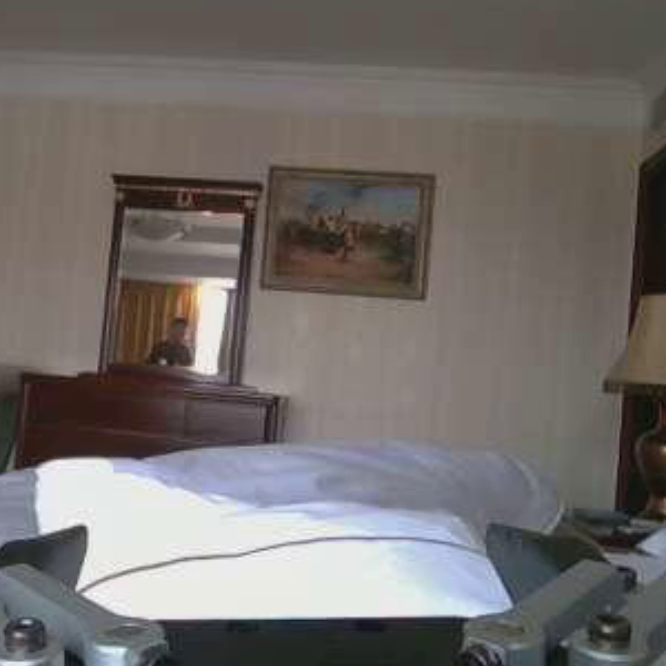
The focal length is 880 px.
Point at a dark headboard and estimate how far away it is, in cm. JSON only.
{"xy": [112, 414], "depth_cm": 370.4}
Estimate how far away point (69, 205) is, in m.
4.22
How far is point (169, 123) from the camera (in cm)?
418.2
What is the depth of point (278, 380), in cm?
405.0
